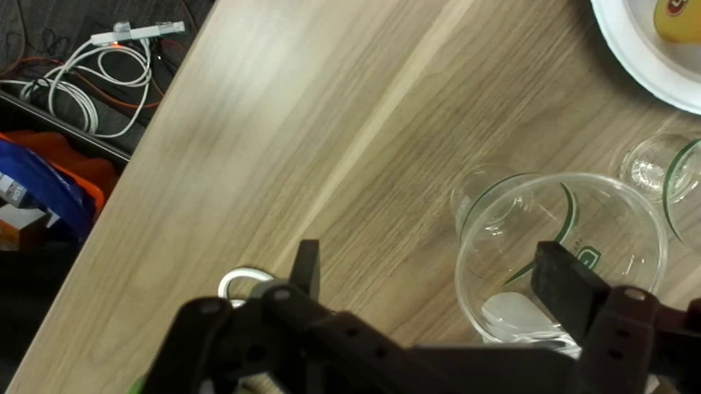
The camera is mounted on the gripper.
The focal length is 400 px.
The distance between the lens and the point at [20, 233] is 103.2 centimetres.
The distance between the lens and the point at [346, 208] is 29.4 centimetres.
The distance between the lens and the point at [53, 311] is 33.0 centimetres.
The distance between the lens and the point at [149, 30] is 122.7 centimetres.
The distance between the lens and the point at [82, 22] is 124.5 centimetres.
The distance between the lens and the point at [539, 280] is 15.5 centimetres.
